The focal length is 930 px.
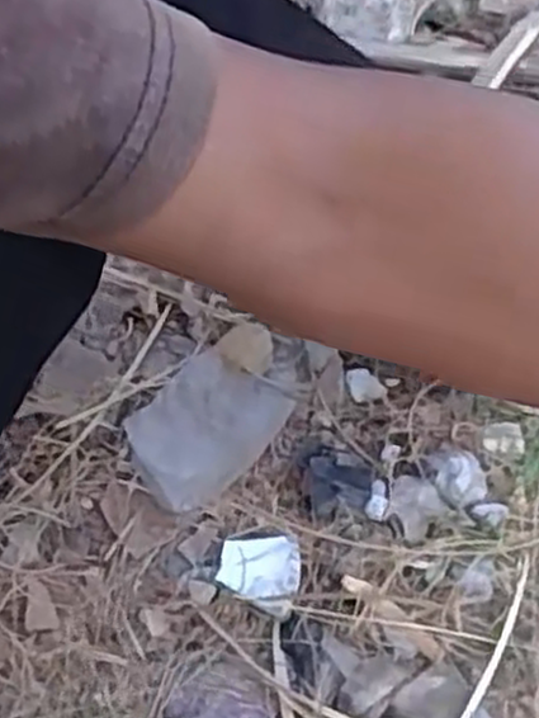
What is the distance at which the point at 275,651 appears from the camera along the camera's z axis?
536 millimetres

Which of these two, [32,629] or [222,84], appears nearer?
[222,84]

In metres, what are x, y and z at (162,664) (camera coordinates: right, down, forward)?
(-0.063, 0.182, 0.543)

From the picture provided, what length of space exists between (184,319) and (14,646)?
264 mm

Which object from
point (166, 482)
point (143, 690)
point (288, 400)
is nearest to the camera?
point (143, 690)

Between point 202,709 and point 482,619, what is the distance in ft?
0.560

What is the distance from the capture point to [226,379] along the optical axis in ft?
2.105

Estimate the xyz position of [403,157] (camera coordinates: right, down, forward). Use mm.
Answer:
(33, -49, 236)

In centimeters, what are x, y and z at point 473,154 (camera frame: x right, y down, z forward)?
(4.9, -4.9, 23.3)

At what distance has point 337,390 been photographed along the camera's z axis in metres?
0.651

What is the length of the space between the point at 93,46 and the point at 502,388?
0.472 feet

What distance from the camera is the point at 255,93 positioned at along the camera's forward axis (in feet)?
0.776

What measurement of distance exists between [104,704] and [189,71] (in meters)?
0.400

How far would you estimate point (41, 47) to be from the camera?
20.7cm

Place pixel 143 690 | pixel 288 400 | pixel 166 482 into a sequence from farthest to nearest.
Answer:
1. pixel 288 400
2. pixel 166 482
3. pixel 143 690

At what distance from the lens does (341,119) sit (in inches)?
9.35

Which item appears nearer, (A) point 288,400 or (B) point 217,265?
(B) point 217,265

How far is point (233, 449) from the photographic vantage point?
0.603 meters

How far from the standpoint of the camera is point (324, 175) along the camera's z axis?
0.791 feet

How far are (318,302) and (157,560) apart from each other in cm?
36.7

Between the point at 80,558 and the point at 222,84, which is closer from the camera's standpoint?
the point at 222,84

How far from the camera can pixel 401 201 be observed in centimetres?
23.8

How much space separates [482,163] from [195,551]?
0.405 metres
